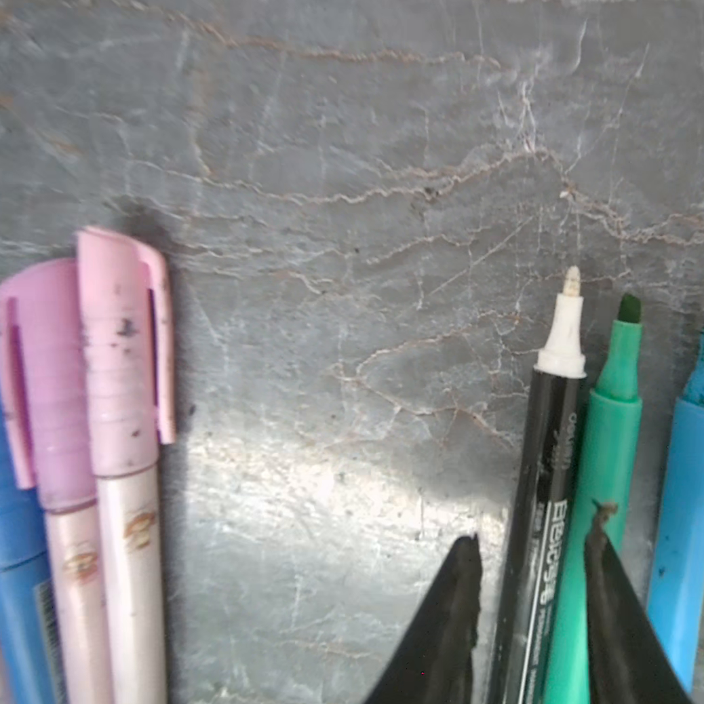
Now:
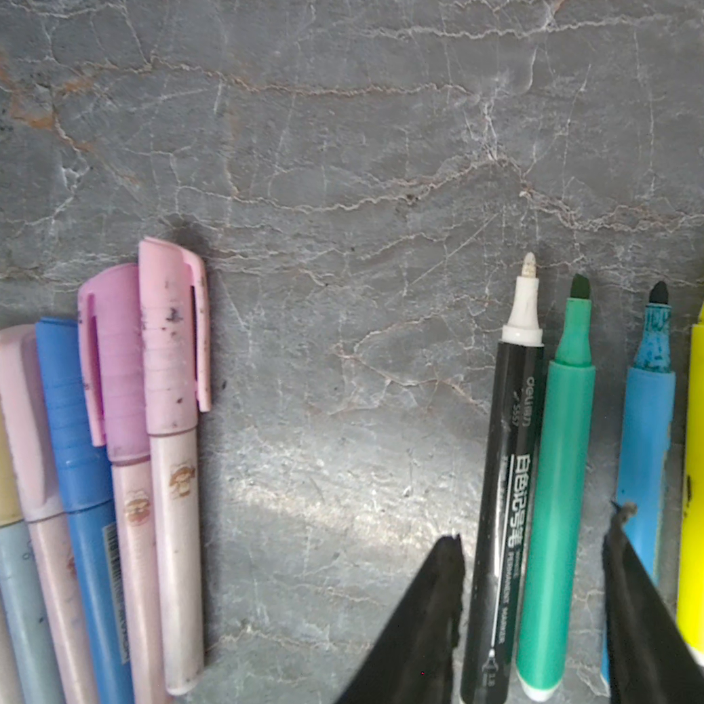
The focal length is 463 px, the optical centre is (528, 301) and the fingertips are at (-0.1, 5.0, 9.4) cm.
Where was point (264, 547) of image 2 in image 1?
[243, 600]
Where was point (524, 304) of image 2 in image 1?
[566, 328]
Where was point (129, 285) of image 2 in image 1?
[66, 287]
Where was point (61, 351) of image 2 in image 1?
out of view
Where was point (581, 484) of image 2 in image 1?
[621, 530]
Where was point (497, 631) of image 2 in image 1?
[524, 696]
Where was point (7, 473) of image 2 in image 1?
out of view
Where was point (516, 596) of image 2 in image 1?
[546, 656]
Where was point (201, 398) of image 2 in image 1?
[163, 428]
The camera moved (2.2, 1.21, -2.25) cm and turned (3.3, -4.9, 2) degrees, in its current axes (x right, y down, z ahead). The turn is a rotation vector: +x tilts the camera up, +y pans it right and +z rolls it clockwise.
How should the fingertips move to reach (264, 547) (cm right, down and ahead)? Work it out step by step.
In image 1: (243, 600)
Lens distortion: small
Corrected for the turn = (243, 600) rotated by (-3.3, 4.9, -2) degrees = (296, 633)
Disparity in y = 633 - 547 = 86 px
Pixels from centre = 633 - 301 = 332 px
Depth = (focal length · move down - pixels from centre · move ahead) / disparity = (463 · 1.21 - 332 · (-2.25)) / 86 = (560.23 - (-747)) / 86 = 1307.23 / 86 = 15.2 cm
Right of the camera ≈ -8.7 cm
Down from the camera ≈ 7.6 cm
Offset = (right, down, depth) - fingertips = (-8.7, 7.6, 15.2) - (-0.1, 5.0, 9.4) = (-8.6, 2.6, 5.8) cm
Between the fingers? no
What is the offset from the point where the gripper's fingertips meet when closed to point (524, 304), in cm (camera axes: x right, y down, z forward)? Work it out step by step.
In image 1: (566, 328)
Lens distortion: small
Corrected for the turn = (566, 328) rotated by (-3.3, 4.9, -2) degrees = (608, 353)
Disparity in x = 608 - 524 = 84 px
Pixels from centre = 608 - 528 = 80 px
Depth = (focal length · move right - pixels from centre · move ahead) / disparity = (463 · 2.2 - 80 · (-2.25)) / 84 = (1018.6 - (-180)) / 84 = 1198.6 / 84 = 14.3 cm
Right of the camera = (x - centre x) · depth / focal length = (524 - 528) · 14.3 / 463 = -0.1 cm
Down from the camera = (y - centre y) · depth / focal length = (304 - 301) · 14.3 / 463 = 0.1 cm
Offset = (right, down, depth) - fingertips = (-0.1, 0.1, 14.3) - (-0.1, 5.0, 9.4) = (0.0, -4.9, 4.9) cm
Between the fingers? no
